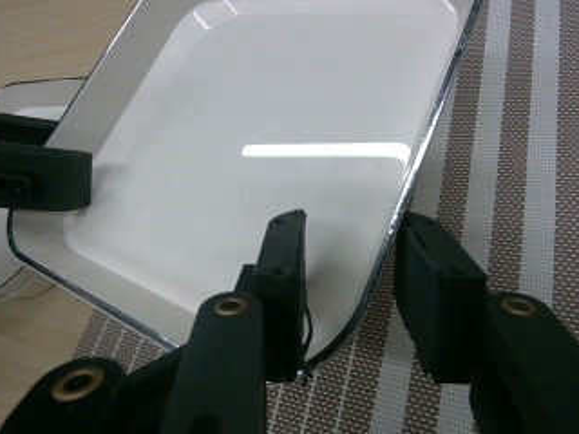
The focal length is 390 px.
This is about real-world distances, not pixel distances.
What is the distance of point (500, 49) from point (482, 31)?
1.7cm

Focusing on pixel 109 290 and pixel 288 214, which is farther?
pixel 109 290

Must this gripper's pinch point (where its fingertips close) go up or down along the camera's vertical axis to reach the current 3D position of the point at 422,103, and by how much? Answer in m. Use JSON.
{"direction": "up", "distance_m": 0.042}

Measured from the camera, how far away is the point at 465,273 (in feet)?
0.22

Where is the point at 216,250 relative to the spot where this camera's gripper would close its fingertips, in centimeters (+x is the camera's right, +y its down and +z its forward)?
(-3.9, 0.4, 1.4)

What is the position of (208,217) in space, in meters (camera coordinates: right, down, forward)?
(-0.027, 0.000, 0.135)

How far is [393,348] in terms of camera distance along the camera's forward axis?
0.15 m

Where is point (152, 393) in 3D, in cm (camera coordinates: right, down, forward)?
(-2.1, 2.7, 6.2)

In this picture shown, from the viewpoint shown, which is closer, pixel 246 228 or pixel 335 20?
pixel 246 228

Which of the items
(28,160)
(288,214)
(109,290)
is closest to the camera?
(288,214)

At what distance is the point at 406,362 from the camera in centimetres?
14.5

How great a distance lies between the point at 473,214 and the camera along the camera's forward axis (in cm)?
16.1

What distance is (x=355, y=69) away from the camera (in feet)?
0.47

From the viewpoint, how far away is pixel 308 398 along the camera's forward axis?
0.15 meters

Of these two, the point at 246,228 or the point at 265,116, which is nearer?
the point at 246,228

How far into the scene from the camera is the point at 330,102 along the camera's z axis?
0.14 m

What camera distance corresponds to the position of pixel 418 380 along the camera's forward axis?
14.1 cm

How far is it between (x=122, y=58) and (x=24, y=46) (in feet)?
0.96

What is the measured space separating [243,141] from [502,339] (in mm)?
114

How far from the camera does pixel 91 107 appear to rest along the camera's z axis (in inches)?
6.85

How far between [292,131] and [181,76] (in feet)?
0.24

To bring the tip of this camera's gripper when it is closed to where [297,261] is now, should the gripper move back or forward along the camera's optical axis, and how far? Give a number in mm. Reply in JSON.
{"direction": "back", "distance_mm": 35}

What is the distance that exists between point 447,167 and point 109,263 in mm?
145

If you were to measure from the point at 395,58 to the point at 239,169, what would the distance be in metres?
0.07

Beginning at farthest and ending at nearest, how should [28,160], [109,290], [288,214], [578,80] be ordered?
[578,80], [28,160], [109,290], [288,214]

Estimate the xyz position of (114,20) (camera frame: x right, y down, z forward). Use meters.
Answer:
(-0.152, -0.172, 0.353)

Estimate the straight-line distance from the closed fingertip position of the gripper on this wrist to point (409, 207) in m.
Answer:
0.07
